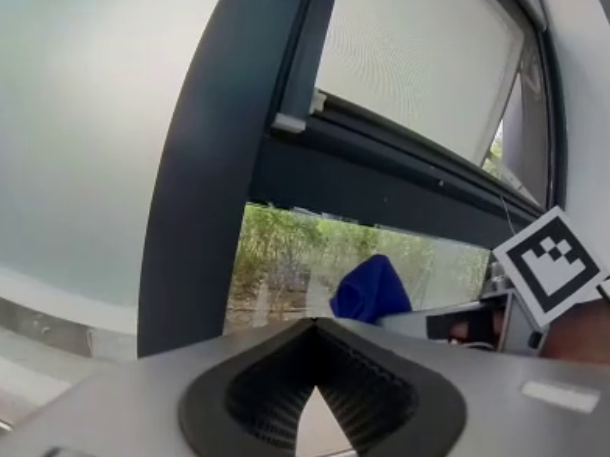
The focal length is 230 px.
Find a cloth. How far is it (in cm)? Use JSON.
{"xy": [368, 289], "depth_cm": 20.8}
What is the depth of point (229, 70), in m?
0.179
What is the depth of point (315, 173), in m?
0.264
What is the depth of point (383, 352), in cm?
7.6
